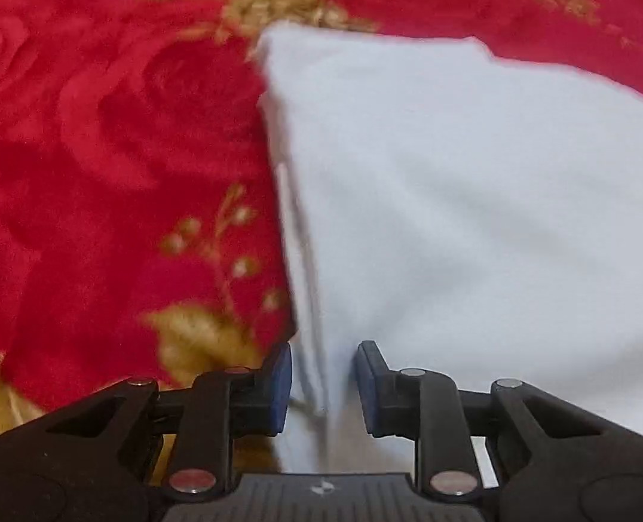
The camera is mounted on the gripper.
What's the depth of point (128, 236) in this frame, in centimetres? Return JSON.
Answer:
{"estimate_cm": 19.9}
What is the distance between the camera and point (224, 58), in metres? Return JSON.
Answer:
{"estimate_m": 0.268}
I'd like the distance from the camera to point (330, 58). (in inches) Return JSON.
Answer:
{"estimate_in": 8.6}
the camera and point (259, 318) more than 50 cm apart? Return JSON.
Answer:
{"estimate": false}
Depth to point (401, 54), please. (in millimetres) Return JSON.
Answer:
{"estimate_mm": 239}
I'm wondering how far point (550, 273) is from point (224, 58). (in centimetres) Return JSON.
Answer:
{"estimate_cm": 23.5}
